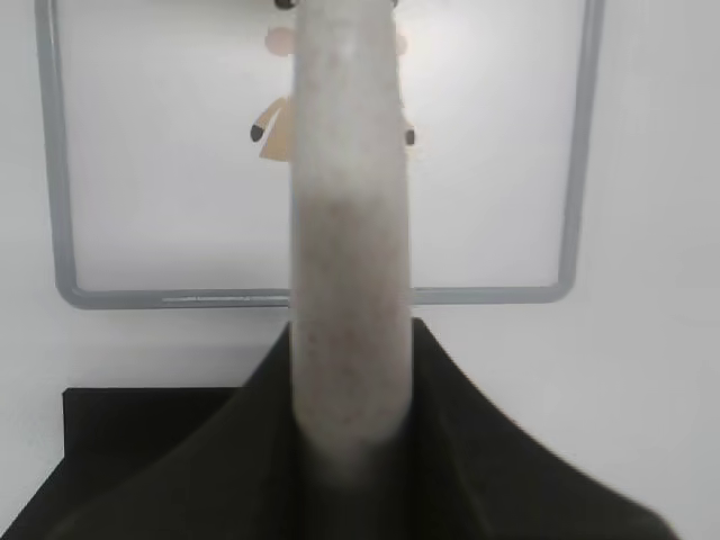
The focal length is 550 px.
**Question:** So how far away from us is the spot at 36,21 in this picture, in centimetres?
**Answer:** 21.5

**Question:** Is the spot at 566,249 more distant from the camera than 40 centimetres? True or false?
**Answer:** False.

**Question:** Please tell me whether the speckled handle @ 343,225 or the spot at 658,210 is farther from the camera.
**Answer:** spot at 658,210

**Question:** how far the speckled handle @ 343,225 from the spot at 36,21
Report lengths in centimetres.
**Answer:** 20.3

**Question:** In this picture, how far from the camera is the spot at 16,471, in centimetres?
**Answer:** 25.0

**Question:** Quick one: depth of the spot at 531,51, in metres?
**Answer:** 0.224

